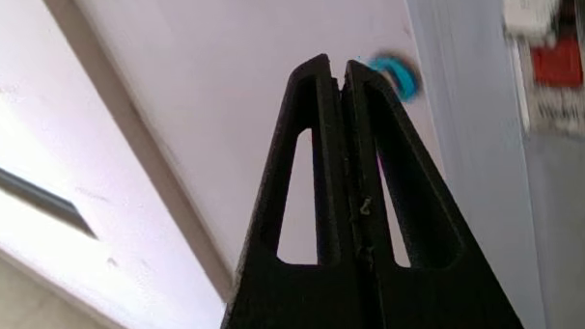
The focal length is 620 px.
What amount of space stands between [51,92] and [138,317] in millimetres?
952

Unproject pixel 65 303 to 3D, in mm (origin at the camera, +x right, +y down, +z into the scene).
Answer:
(-812, 490, 2274)

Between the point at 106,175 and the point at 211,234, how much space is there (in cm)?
22.4

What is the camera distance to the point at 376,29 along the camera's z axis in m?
0.535

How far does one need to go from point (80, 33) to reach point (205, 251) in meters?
0.473

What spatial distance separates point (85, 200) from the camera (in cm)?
134.3

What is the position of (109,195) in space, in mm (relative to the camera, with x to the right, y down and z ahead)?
(-356, 57, 1218)

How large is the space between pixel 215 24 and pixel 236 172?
272 millimetres

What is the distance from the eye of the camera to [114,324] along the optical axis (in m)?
2.065

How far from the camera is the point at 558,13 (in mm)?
161

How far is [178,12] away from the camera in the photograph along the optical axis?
70.2 centimetres

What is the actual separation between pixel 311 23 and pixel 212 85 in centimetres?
22.9

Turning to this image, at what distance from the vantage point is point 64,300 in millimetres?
2281

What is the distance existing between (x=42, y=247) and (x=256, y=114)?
1485mm

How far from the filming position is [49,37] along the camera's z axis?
35.02 inches

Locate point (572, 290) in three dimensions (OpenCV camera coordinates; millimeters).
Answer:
(98, 44, 224)

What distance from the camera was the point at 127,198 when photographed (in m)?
1.163

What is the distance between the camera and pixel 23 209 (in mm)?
1862
